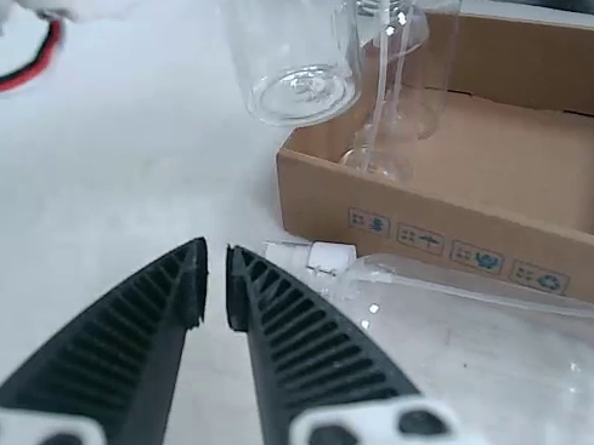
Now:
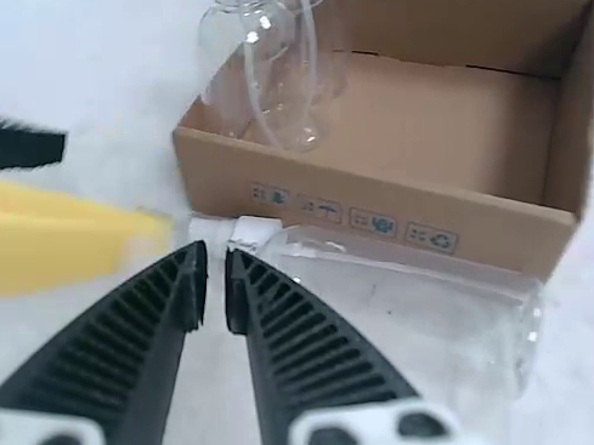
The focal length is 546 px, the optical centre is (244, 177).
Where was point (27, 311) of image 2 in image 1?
hidden
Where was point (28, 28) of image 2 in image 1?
[113, 57]
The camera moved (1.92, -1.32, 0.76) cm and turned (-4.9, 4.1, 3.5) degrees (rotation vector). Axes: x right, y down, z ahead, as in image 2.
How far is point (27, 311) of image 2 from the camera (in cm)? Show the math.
Same point in image 1: hidden, so can't triangulate
Depth ≈ 24.0 cm
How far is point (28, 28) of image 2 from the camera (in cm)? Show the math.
Same point in image 1: (113, 57)
Lens distortion: small
Without the rotation = (113, 57) rotated by (4.9, -4.1, -3.5) degrees = (58, 14)
Parallax in x = 58 - 28 = 30 px
Pixels from centre = 58 - 244 = -186 px
Depth = (focal length * move right - pixels from centre * move ahead) / parallax = (546 * 1.92 - (-186) * 0.76) / 30 = (1048.32 - (-141.36)) / 30 = 1189.68 / 30 = 39.7 cm
